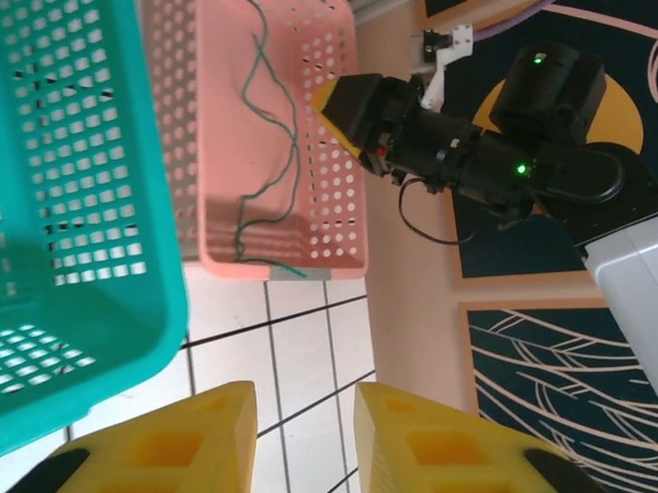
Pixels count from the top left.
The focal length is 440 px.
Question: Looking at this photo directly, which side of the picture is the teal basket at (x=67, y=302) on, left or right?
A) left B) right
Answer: A)

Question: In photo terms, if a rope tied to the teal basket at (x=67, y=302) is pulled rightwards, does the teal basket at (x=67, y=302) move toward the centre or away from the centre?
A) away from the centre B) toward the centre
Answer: B)

